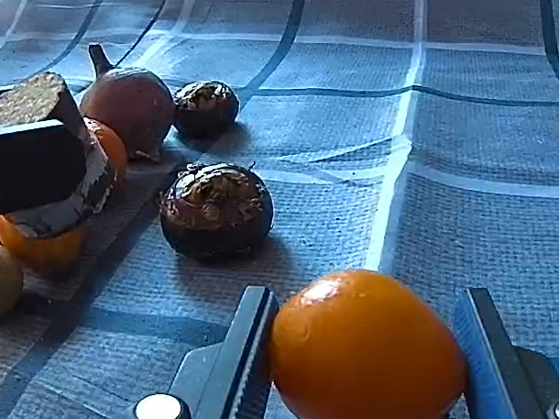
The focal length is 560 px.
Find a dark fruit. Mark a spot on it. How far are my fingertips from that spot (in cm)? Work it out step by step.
Where the fingertips would meet: at (366, 311), depth ≈ 12.9 cm
Dark fruit: at (215, 205), depth ≈ 19.7 cm
Ahead = object depth − fingertip depth = 19.7 − 12.9 = 6.8 cm
Right of the fingertips ≈ -5.3 cm
Down from the fingertips ≈ -1.9 cm
Straight-line distance = √(ahead² + right² + down²) = √(6.8² + (-5.3)² + (-1.9)²) = 8.8 cm
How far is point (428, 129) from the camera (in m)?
0.288
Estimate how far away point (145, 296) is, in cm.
18.5
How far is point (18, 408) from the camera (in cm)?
13.3
